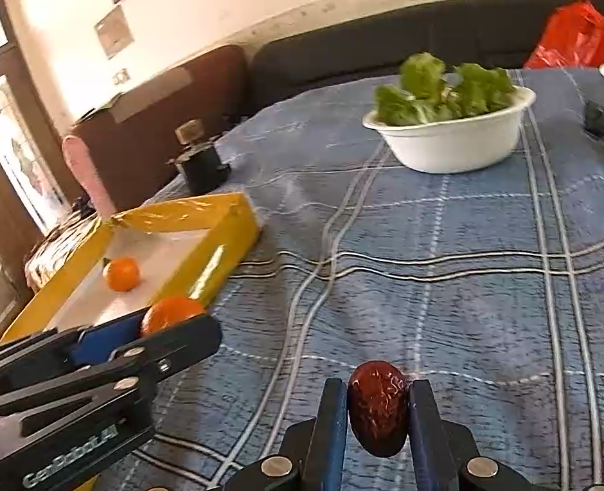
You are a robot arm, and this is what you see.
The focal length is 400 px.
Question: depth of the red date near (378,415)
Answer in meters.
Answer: 0.110 m

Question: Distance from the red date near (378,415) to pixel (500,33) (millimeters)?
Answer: 1436 mm

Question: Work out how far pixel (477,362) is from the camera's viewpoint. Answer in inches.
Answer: 6.5 in

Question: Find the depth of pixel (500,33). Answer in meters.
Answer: 1.111 m

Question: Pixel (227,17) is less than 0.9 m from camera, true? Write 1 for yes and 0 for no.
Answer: 0

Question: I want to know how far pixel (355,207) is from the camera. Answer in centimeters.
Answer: 31.9 cm

